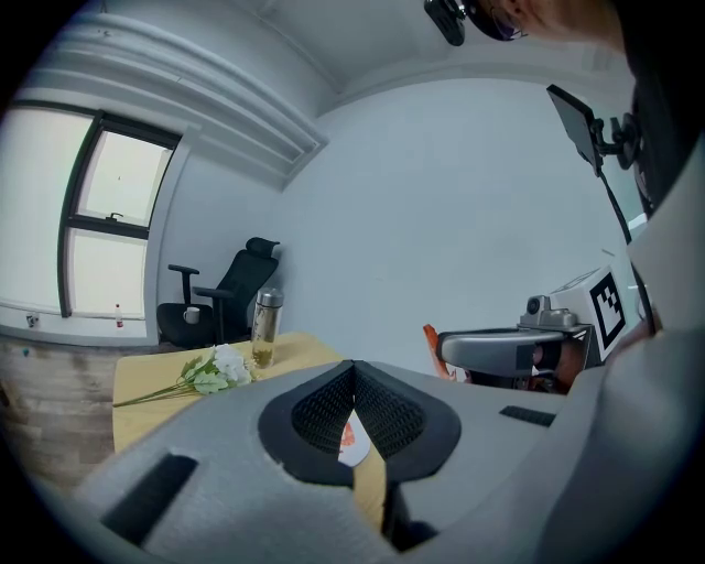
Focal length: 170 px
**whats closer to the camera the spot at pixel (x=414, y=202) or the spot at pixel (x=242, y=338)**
The spot at pixel (x=414, y=202)

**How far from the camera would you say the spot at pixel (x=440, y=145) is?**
70.9 cm

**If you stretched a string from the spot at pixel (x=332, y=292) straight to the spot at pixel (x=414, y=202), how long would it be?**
71.2 cm

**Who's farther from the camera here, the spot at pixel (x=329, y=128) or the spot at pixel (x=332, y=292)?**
The spot at pixel (x=329, y=128)

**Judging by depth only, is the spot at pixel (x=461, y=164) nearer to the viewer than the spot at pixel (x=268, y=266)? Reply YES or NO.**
YES

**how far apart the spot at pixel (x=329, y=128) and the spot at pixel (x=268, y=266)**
137.8 cm

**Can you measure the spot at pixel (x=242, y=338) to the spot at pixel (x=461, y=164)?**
172.2 cm

